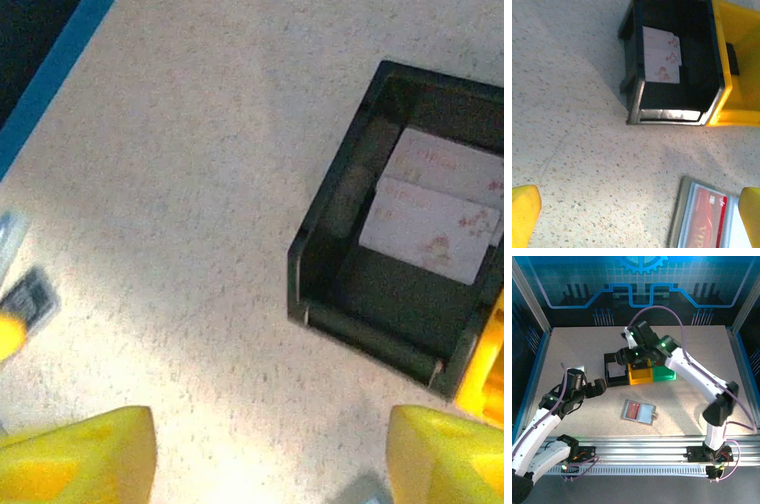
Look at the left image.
What depth would a depth sensor at the camera report for pixel (283, 111)? Reply in plain English. -> 0.428 m or so.
the camera and pixel (390, 176) more than 0.8 m apart? -> No
Please determine how far apart pixel (437, 255) and the square black plastic bin located at (327, 236) are. Reply in plain English. -> roughly 0.081 m
How far away from the viewer does pixel (99, 34) sit? Reply in plain English. -> The depth is 0.546 m.
How far off is the square black plastic bin located at (327, 236) from whoever took this picture? Reply in plain English. -> Roughly 0.330 m from the viewpoint.
Find the depth of pixel (351, 139). Reply in plain English. -> I'd estimate 0.310 m.
